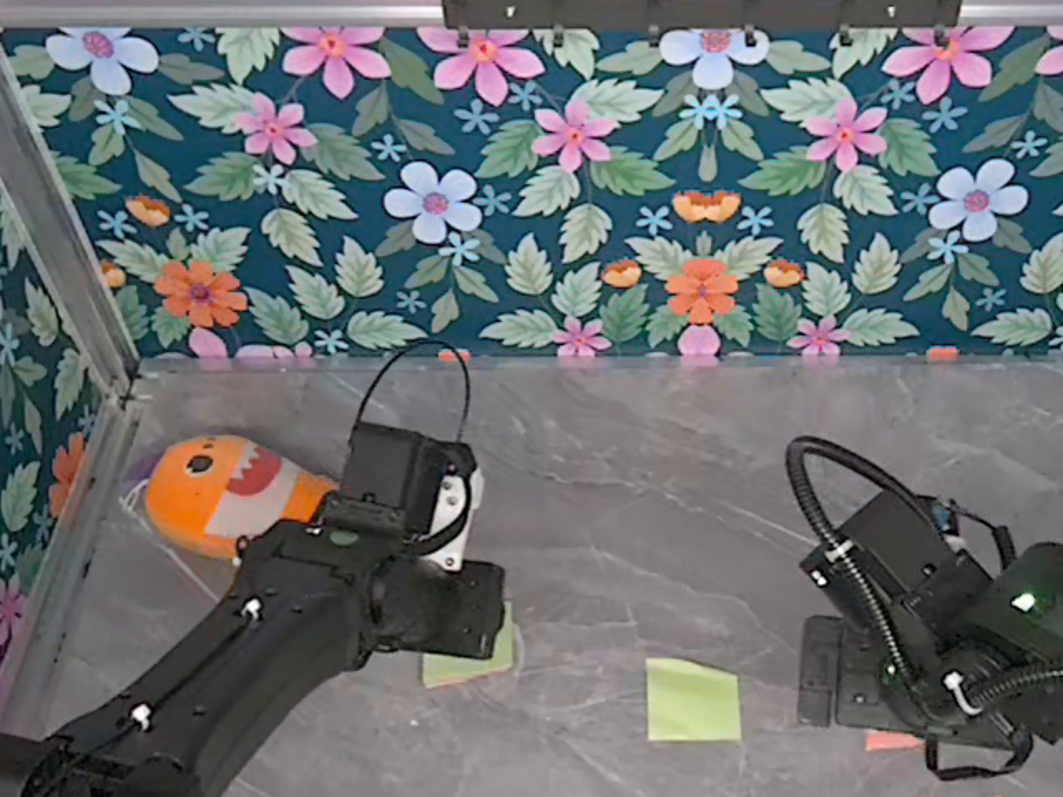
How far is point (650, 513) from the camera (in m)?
1.12
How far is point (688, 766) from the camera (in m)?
0.96
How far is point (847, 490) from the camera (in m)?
1.14
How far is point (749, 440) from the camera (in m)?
1.17
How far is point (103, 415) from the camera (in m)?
1.25
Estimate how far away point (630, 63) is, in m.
1.02
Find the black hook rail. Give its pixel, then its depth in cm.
(474, 2), 93.5 cm
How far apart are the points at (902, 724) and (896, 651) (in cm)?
12.1
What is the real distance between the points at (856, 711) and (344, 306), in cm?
71.3
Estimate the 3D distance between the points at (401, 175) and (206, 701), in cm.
67.7
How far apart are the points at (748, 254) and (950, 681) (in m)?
0.68
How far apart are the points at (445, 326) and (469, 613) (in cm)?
47.9
